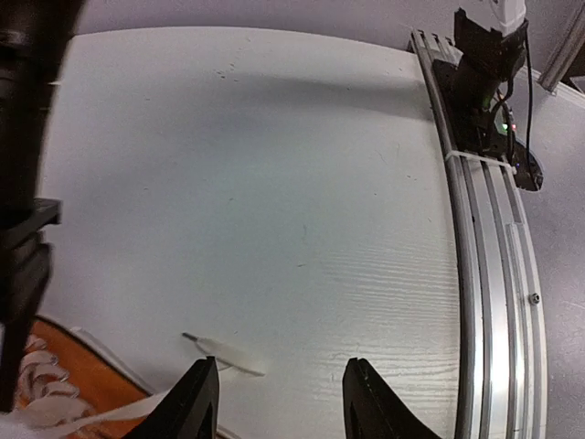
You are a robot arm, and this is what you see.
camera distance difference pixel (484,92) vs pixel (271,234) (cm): 5.4
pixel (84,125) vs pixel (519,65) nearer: pixel (519,65)
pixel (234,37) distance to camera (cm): 40.6
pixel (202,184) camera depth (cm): 27.5
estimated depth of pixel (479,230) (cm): 24.9
